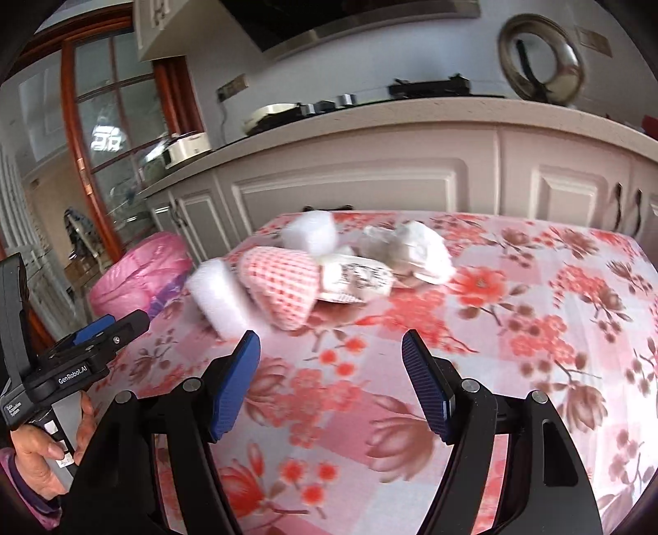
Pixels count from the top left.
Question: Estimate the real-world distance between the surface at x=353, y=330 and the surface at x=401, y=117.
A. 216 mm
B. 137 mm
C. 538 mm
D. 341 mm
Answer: D. 341 mm

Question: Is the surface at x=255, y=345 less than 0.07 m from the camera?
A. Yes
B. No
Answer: B. No

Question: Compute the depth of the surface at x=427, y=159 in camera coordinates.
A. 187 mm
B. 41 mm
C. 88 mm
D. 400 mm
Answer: D. 400 mm

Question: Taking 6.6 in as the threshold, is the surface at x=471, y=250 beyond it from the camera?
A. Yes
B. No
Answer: A. Yes

